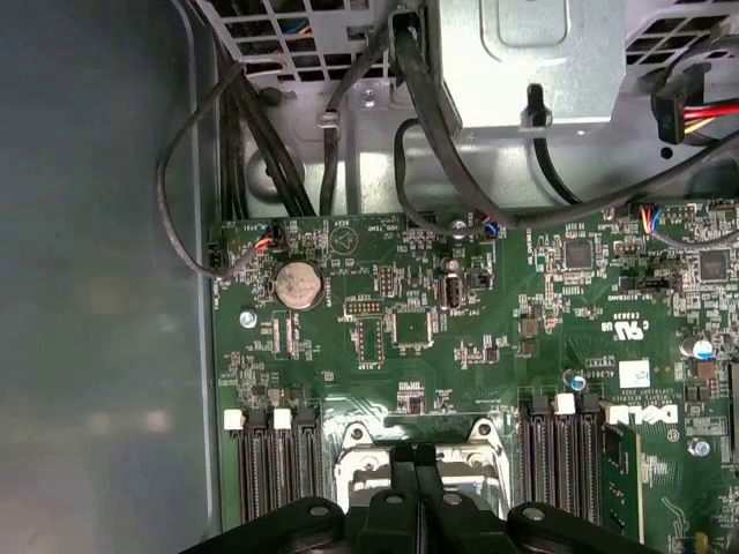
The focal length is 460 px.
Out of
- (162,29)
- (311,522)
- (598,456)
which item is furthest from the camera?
(598,456)

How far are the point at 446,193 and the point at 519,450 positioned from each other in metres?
0.120

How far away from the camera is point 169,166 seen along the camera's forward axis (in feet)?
0.561

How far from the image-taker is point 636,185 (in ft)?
0.614

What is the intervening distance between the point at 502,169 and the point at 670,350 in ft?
0.356

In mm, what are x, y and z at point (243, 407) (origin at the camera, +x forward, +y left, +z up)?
(203, 55, -54)

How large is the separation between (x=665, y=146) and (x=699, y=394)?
0.370 ft

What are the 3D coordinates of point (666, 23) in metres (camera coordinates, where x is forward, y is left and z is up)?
(0.170, -0.113, 0.099)

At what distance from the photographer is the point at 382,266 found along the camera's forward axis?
0.660 feet

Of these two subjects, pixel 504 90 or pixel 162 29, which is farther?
pixel 162 29

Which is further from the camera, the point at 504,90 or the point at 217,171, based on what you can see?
the point at 217,171

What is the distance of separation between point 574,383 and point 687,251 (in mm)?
77

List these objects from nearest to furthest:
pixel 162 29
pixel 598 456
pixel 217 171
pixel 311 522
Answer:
pixel 311 522
pixel 162 29
pixel 598 456
pixel 217 171

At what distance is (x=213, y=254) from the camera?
0.196 meters

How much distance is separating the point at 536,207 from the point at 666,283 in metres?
0.061

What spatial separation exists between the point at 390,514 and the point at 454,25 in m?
0.121

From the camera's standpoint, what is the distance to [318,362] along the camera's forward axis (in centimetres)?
20.2

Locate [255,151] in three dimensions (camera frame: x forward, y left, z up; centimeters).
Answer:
(21.7, 5.3, 6.4)

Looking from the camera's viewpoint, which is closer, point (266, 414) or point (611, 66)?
point (611, 66)

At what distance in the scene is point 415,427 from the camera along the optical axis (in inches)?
7.86

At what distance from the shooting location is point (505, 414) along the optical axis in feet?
0.654

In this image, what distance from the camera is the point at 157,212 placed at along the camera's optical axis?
165 millimetres

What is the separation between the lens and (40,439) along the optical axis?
103mm
